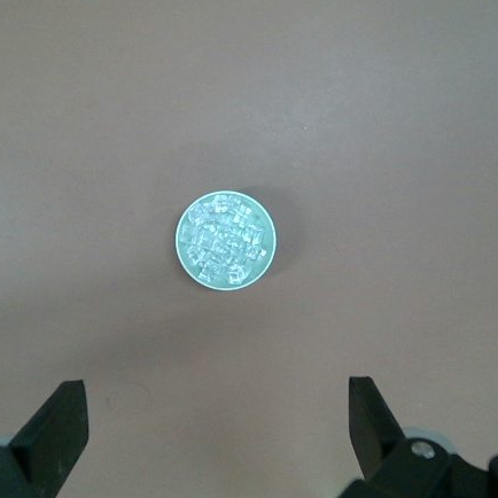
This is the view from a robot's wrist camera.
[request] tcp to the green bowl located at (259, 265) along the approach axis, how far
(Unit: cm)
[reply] For the fingertips to be even with the green bowl located at (259, 265), the arm must advance 44.3 cm.
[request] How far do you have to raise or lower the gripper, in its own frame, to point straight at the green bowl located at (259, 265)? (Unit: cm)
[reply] The gripper's vertical error to the green bowl located at (259, 265), expressed in its own frame, is 4.8 cm down.
